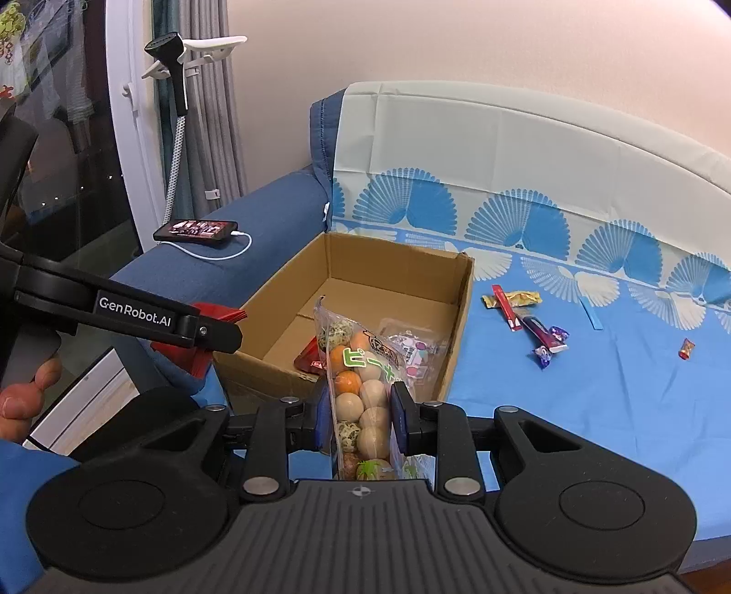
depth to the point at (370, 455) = 12cm
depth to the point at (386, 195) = 84cm
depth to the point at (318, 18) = 78cm
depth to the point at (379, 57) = 81cm
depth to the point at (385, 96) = 74cm
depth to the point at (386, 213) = 86cm
